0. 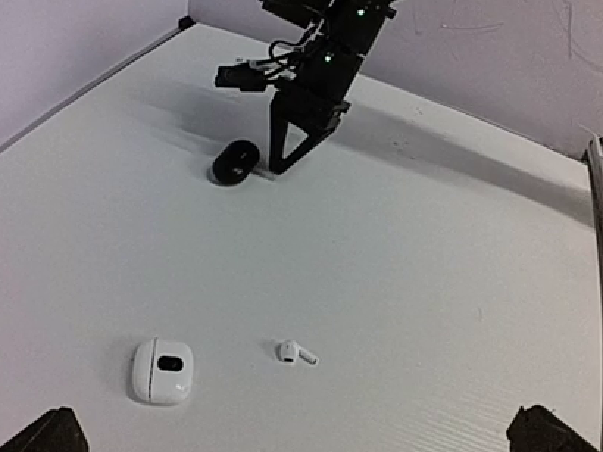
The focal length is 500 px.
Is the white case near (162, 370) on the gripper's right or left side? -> Left
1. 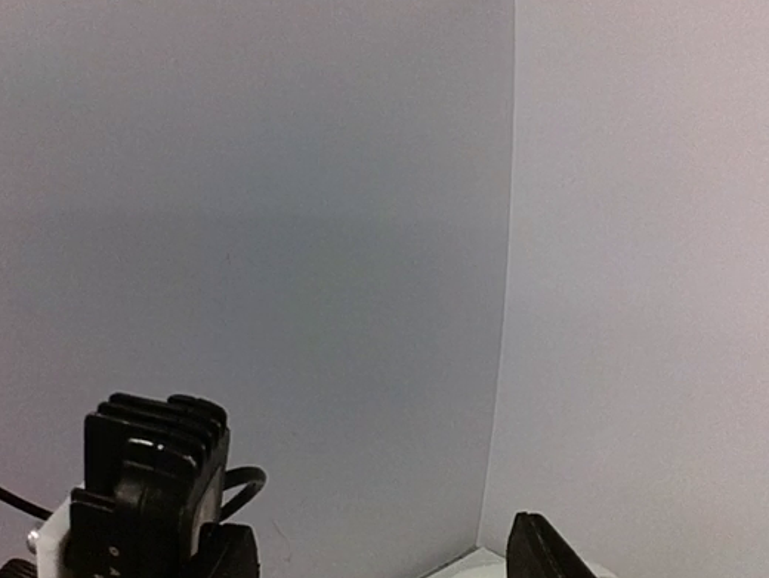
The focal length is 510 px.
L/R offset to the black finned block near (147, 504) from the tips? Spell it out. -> Left three centimetres
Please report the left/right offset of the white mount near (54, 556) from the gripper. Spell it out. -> Left six centimetres
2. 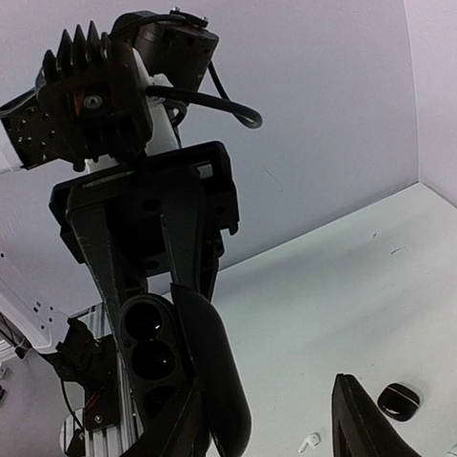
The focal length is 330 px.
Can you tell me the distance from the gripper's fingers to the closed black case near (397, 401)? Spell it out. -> Thirty-six centimetres
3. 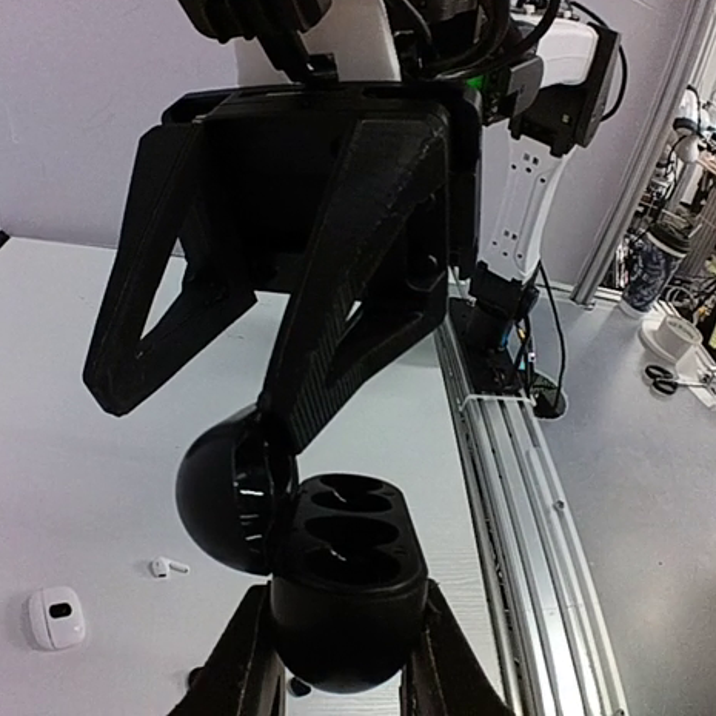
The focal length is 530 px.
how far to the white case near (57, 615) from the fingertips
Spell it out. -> Thirty-seven centimetres
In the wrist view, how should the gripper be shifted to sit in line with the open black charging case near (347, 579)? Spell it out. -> Right zero centimetres, up three centimetres
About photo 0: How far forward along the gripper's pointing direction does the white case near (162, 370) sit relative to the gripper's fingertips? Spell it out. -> Nineteen centimetres
